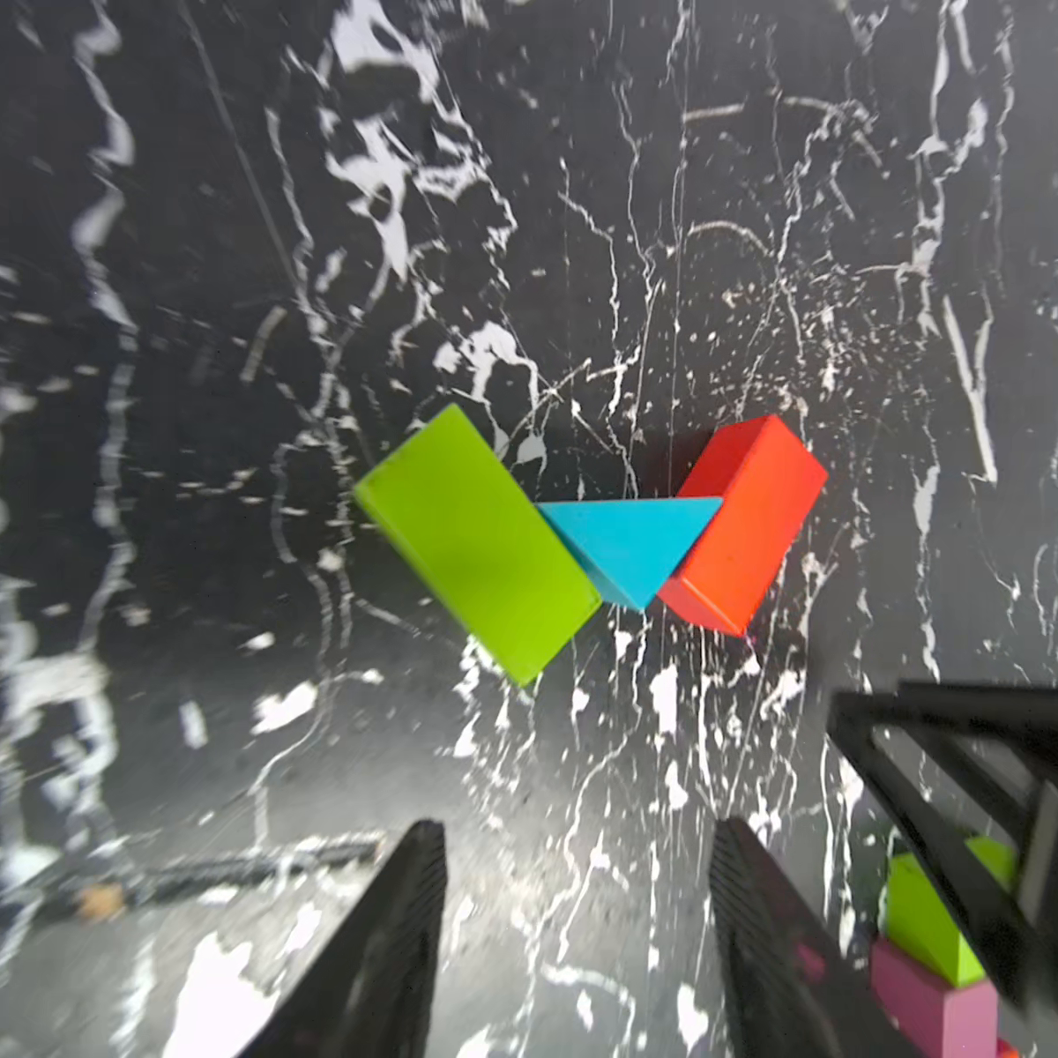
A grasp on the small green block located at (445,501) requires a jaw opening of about 3 cm.
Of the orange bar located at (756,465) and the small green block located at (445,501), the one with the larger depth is the orange bar.
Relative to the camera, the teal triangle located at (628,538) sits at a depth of 15 cm.
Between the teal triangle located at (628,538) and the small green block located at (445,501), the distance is 5 cm.
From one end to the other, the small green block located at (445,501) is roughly 6 cm.
